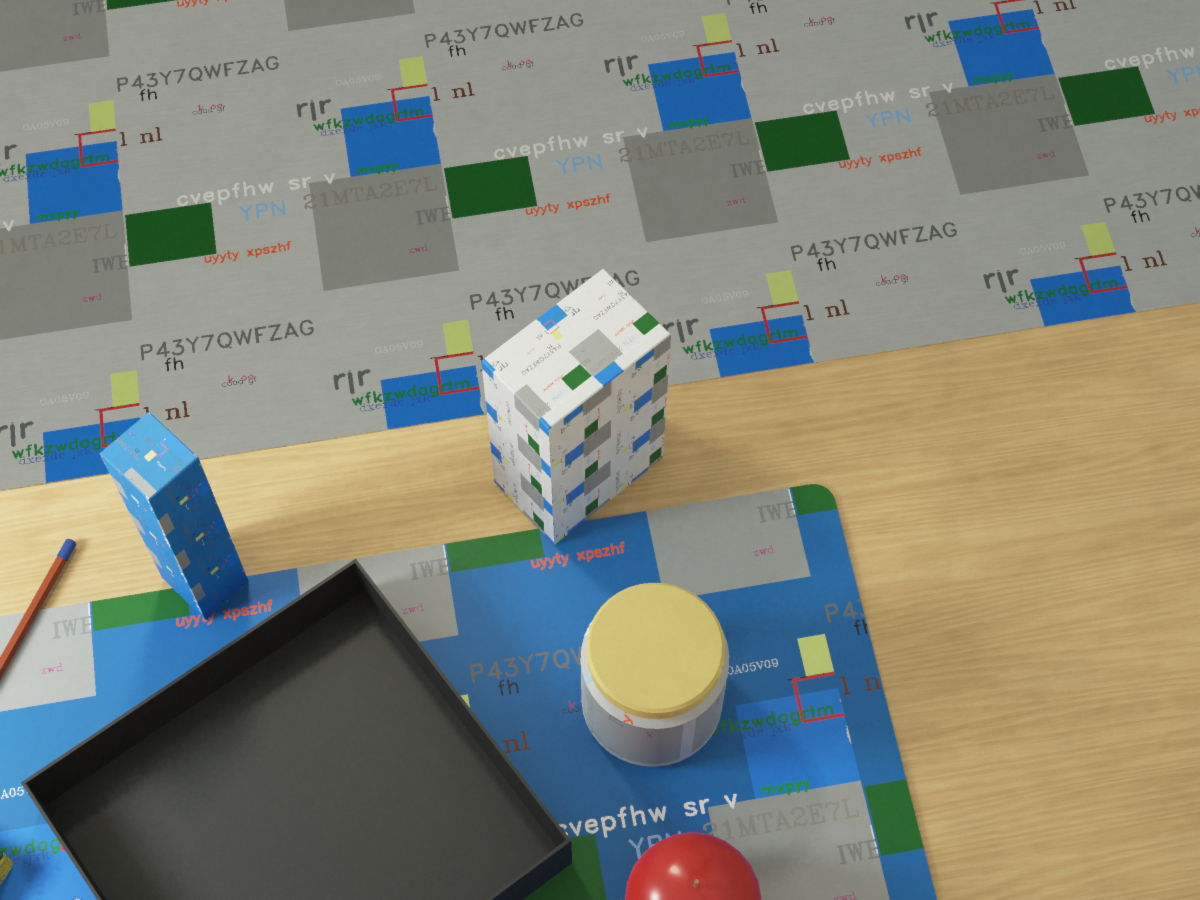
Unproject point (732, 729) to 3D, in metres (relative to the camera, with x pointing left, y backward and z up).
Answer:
(-0.083, -1.260, -0.175)

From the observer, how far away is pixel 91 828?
1.228m

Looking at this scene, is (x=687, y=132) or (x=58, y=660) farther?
(x=687, y=132)

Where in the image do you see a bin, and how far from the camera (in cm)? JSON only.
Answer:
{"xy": [303, 774], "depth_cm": 124.3}

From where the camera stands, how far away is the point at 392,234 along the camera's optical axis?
235.1cm

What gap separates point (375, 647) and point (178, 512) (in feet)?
0.585

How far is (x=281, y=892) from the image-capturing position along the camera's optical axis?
1.211 metres

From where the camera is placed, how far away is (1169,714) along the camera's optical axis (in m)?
1.267

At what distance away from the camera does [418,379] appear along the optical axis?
7.435 ft

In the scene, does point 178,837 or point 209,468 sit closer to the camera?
point 178,837

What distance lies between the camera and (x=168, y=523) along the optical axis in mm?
1163

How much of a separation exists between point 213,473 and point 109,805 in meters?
0.233

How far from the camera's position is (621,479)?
4.315 ft

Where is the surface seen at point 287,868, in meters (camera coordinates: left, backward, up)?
(0.189, -1.217, -0.253)

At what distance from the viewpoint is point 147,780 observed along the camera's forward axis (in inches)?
48.87

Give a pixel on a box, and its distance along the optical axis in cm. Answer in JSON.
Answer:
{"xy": [577, 405], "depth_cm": 117.1}

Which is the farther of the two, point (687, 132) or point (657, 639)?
point (687, 132)

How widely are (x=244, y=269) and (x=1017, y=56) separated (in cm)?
97.2

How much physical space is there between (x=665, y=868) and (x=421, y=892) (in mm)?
159
